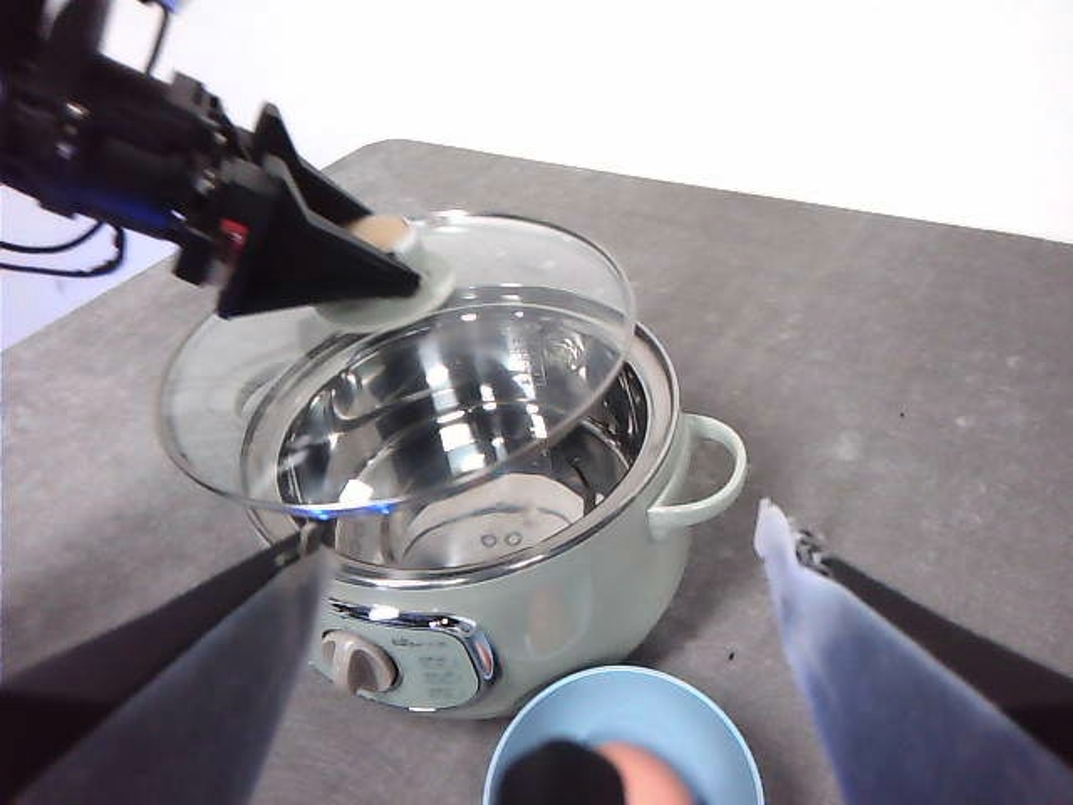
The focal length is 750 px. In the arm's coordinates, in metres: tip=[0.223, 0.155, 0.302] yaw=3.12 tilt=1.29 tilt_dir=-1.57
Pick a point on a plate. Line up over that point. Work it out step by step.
Plate: pixel (704, 730)
Spot straight below the gripper: below the picture
Offset right in the picture: about 0.056 m
Offset up in the picture: about 0.099 m
Picture right, in the arm's axes = (cos(yaw), sin(yaw)) = (cos(3.12), sin(3.12)) = (-1.000, 0.022)
Picture up, in the arm's axes = (-sin(yaw), cos(yaw)) = (-0.022, -1.000)
Move = offset right * picture right + offset up * picture up = 0.056 * (-1.000, 0.022) + 0.099 * (-0.022, -1.000) = (-0.058, -0.098) m
Target = tip + move = (0.223, 0.155) + (-0.058, -0.098) = (0.165, 0.057) m
Length of the move = sqrt((-0.058)^2 + (-0.098)^2) = 0.114 m
Lined up before the move (within 0.02 m)? 0.114 >= 0.02, so no
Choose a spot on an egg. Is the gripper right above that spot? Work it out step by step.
Egg: pixel (646, 773)
Spot straight below the gripper: below the picture
Offset right in the picture: about 0.028 m
Offset up in the picture: about 0.093 m
Picture right, in the arm's axes = (cos(yaw), sin(yaw)) = (cos(3.12), sin(3.12)) = (-1.000, 0.022)
Picture up, in the arm's axes = (-sin(yaw), cos(yaw)) = (-0.022, -1.000)
Move = offset right * picture right + offset up * picture up = 0.028 * (-1.000, 0.022) + 0.093 * (-0.022, -1.000) = (-0.030, -0.092) m
Target = tip + move = (0.223, 0.155) + (-0.030, -0.092) = (0.193, 0.063) m
Length of the move = sqrt((-0.030)^2 + (-0.092)^2) = 0.097 m
Lined up (within 0.02 m)? 0.097 >= 0.02, so no
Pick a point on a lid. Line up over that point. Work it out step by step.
Lid: pixel (404, 359)
Spot straight below the gripper: below the picture
Offset right in the picture: about -0.104 m
Offset up in the picture: about 0.303 m
Picture right, in the arm's axes = (cos(yaw), sin(yaw)) = (cos(3.12), sin(3.12)) = (-1.000, 0.022)
Picture up, in the arm's axes = (-sin(yaw), cos(yaw)) = (-0.022, -1.000)
Move = offset right * picture right + offset up * picture up = -0.104 * (-1.000, 0.022) + 0.303 * (-0.022, -1.000) = (0.097, -0.305) m
Target = tip + move = (0.223, 0.155) + (0.097, -0.305) = (0.320, -0.150) m
Length of the move = sqrt(0.097^2 + (-0.305)^2) = 0.320 m
Lined up before the move (within 0.02 m)? 0.320 >= 0.02, so no
